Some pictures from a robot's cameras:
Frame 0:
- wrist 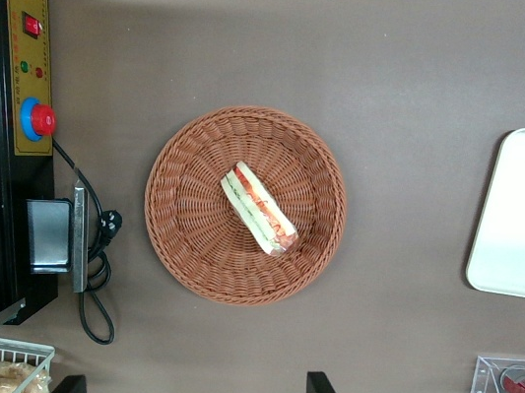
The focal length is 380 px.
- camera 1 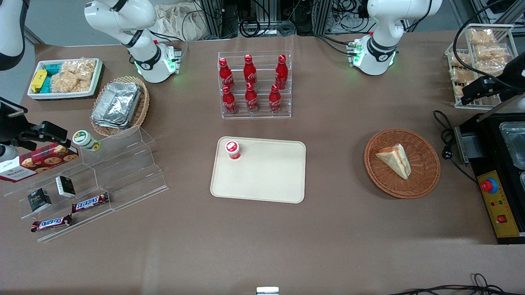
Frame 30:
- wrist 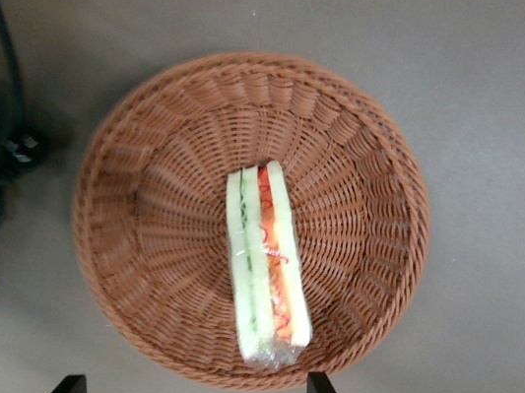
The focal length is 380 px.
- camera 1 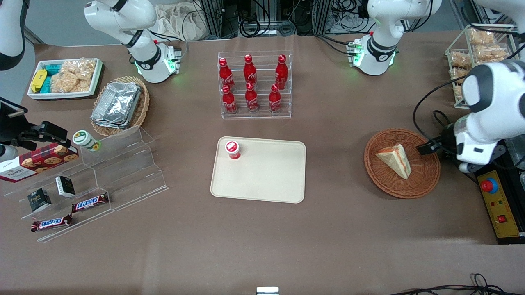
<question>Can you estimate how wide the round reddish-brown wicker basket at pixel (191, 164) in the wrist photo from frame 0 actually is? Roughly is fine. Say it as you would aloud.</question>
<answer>twenty-nine centimetres</answer>
